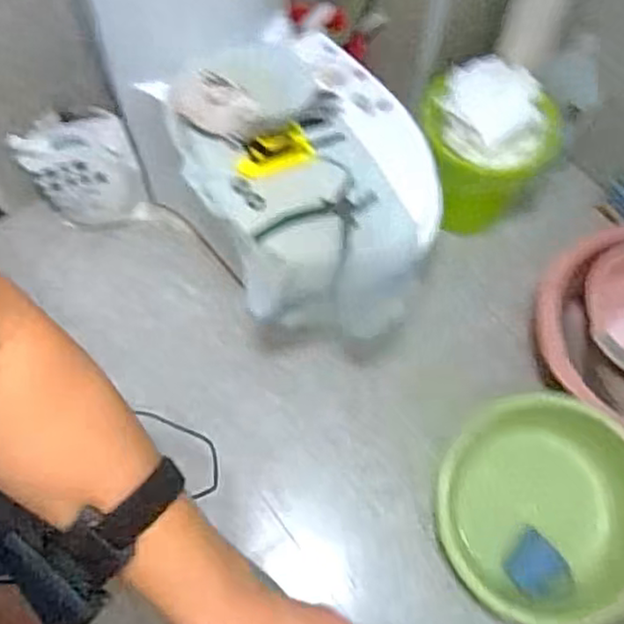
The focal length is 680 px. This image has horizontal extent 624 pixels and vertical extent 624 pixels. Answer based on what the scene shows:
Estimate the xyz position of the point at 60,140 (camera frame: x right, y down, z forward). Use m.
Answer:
(-0.461, -0.316, 1.253)

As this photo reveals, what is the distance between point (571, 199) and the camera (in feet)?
4.510

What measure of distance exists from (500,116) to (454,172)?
13.1cm

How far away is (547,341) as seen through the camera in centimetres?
132.5

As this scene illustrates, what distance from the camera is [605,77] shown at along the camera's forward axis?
1.288m

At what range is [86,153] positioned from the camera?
4.174ft

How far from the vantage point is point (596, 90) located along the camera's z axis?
4.295 feet

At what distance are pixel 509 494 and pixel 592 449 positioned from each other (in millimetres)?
160

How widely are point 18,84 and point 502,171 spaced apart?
0.911m

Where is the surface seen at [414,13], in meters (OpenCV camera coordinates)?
(0.214, -0.623, 1.384)

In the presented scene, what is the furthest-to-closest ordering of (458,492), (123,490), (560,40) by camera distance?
(560,40), (458,492), (123,490)

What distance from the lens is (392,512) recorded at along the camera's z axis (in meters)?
1.183

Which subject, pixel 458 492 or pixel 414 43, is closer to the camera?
pixel 458 492

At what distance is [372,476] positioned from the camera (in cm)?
121.6

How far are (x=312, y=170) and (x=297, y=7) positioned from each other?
0.633m

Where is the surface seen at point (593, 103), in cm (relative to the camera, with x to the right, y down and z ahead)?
(56.4, -41.8, 132.3)

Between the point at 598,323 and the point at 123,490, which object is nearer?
the point at 123,490

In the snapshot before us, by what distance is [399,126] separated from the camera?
3.513 ft

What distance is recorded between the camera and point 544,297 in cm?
135.3

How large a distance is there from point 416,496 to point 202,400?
43.1 centimetres

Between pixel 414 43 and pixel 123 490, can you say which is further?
pixel 414 43

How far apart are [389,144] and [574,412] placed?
54.3 cm

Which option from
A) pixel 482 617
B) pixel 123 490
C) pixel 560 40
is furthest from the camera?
pixel 560 40
